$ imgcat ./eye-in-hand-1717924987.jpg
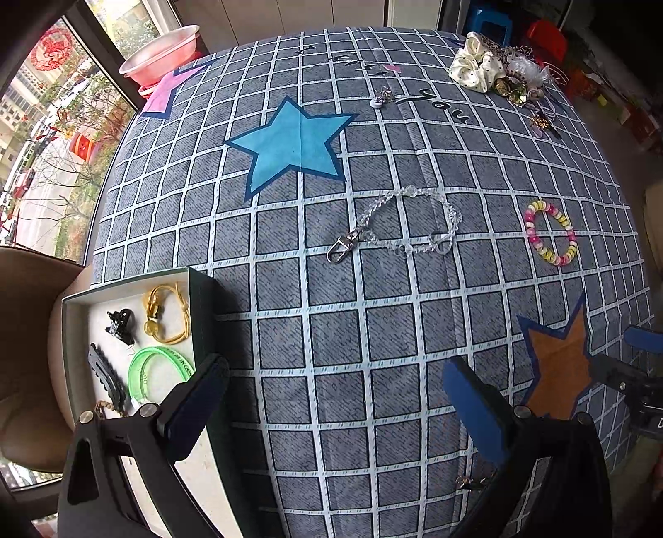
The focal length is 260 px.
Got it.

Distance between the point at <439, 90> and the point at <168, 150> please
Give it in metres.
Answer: 0.331 meters
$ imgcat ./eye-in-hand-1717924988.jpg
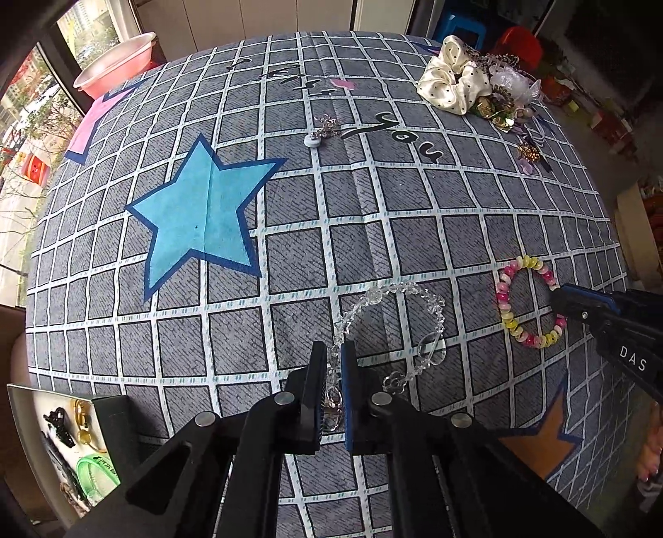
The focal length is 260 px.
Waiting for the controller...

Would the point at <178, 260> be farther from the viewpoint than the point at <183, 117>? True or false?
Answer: false
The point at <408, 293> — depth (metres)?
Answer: 0.150 meters
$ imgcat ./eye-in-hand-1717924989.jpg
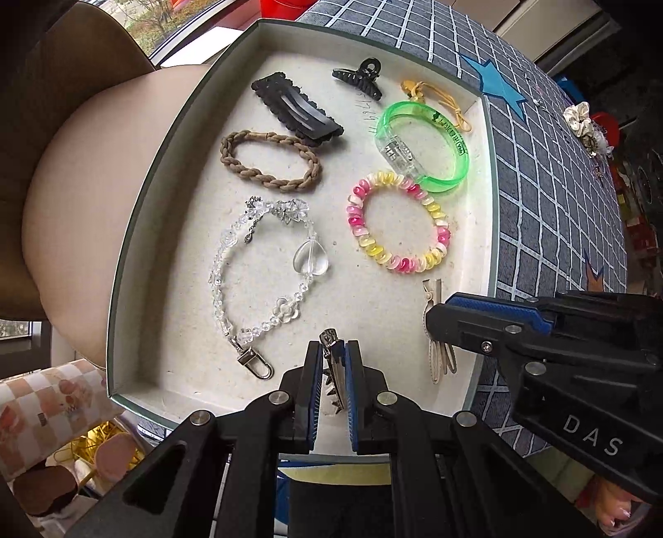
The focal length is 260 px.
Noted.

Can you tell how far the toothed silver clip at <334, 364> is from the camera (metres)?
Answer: 0.137 meters
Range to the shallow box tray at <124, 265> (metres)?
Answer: 0.100 meters
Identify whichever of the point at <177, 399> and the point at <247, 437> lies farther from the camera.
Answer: the point at <177, 399>
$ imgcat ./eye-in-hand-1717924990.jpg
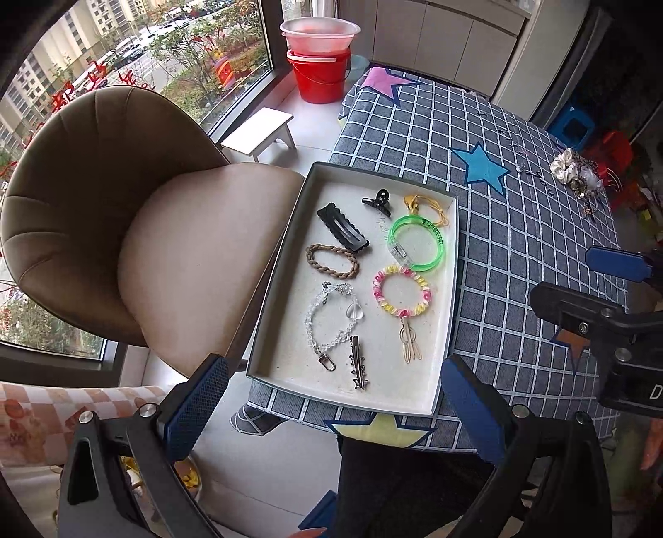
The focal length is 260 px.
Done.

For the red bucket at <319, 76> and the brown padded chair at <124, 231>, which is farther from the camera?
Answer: the red bucket
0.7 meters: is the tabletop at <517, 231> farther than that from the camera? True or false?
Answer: false
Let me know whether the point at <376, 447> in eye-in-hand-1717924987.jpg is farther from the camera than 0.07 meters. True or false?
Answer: true
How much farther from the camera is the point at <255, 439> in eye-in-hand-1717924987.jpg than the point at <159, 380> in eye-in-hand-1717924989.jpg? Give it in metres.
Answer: 0.038 meters
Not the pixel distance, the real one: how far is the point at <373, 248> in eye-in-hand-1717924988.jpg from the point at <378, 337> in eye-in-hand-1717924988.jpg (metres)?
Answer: 0.054 meters
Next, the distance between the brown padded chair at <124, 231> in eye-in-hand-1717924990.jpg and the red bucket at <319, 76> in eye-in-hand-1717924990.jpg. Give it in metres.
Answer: 1.152 meters
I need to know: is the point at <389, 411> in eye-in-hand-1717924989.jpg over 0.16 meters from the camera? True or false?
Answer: false
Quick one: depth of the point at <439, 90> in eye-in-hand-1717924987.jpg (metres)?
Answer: 0.221 meters
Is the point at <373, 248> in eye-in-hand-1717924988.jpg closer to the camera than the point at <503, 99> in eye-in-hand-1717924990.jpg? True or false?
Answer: true
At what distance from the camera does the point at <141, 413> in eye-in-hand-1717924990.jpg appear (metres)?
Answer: 0.062 meters
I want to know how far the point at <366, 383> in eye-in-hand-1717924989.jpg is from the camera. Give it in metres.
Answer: 0.092 meters
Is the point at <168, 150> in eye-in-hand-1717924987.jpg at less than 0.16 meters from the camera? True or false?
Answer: false
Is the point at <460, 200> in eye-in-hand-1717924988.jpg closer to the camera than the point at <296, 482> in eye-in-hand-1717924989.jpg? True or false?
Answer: false
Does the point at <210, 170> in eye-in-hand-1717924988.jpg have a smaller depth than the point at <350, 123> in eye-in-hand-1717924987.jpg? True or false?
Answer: true
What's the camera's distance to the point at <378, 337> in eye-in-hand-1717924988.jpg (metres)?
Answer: 0.143 meters
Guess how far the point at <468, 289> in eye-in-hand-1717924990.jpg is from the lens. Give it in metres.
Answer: 0.315 meters
